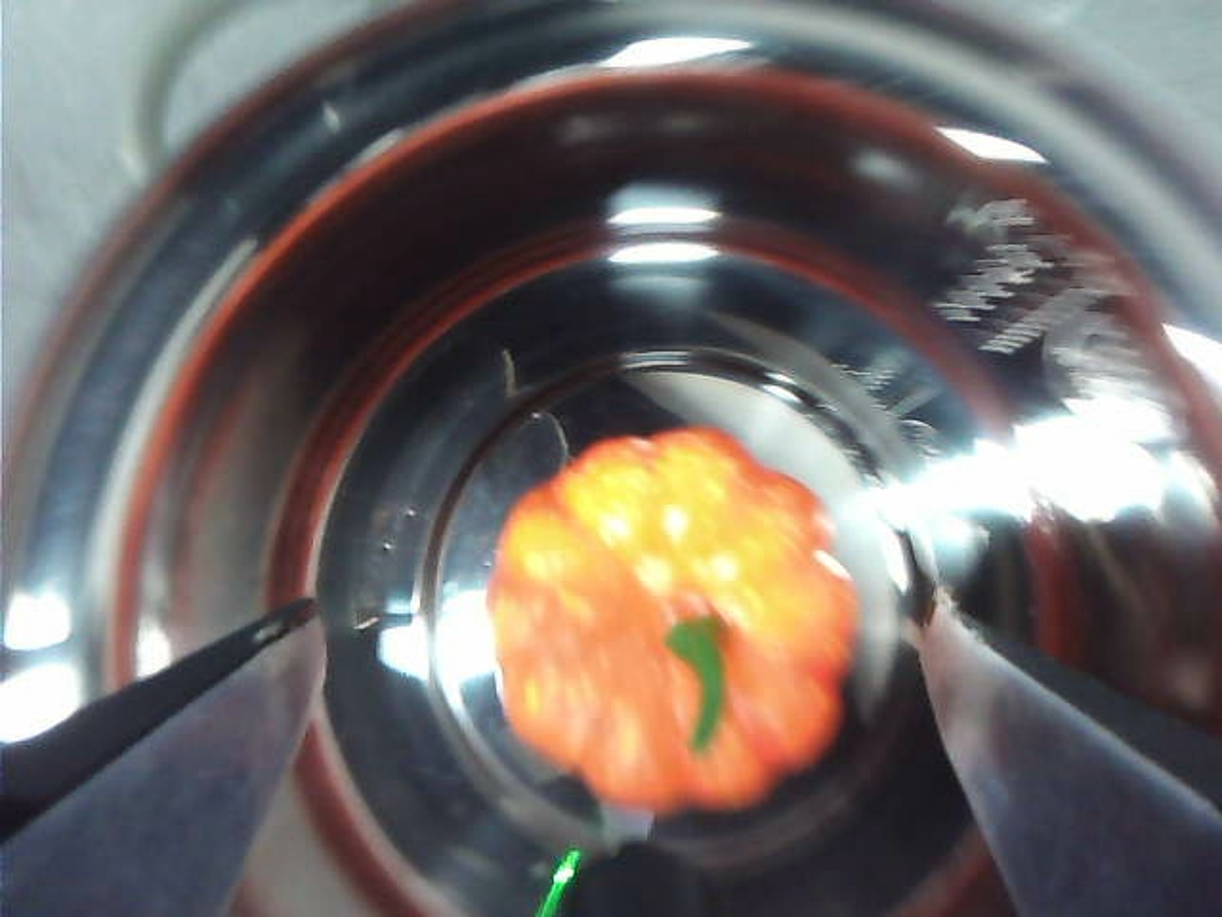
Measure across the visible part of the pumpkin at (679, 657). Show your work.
Physical size ≈ 7.2 cm
Endpoints: (650, 436), (699, 807)
Size in pixels = √((699 - 650)² + (807 - 436)²) = 374 px
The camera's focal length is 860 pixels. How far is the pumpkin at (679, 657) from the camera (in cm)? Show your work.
Distance = focal length × physical size / size in pixels = 860 × 7.2 / 374 = 16.6 cm
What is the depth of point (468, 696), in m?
0.234
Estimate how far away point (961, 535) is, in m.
0.227
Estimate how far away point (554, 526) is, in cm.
16.8
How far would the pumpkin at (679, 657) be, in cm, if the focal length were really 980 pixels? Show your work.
Distance = focal length × physical size / size in pixels = 980 × 7.2 / 374 = 18.9 cm
